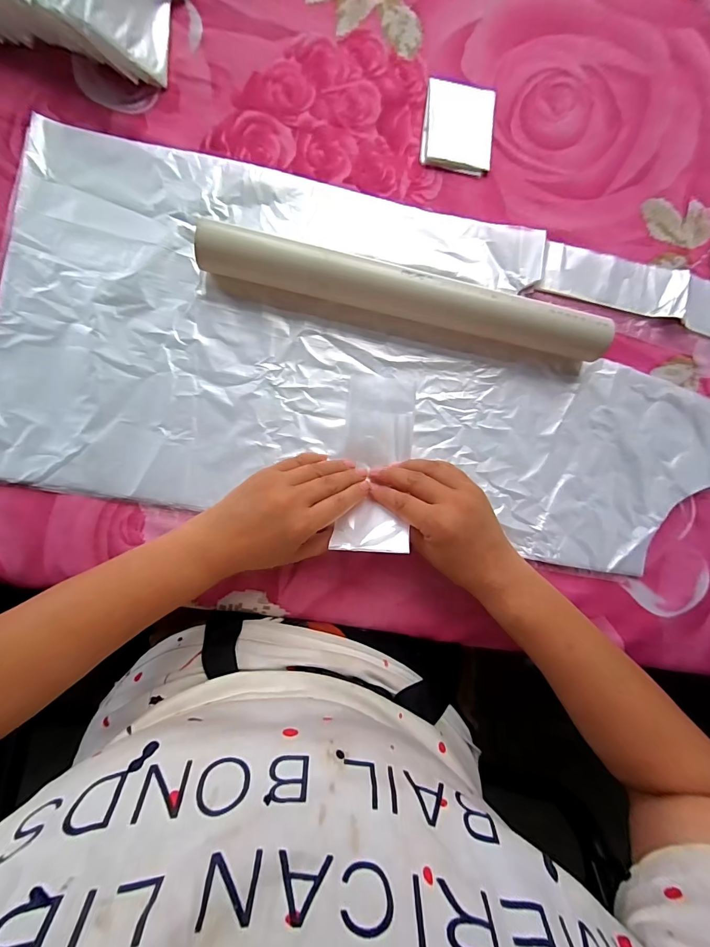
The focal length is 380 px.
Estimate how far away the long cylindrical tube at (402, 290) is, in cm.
33.2
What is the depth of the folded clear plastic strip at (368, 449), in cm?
33.0
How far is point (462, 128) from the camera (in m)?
0.362
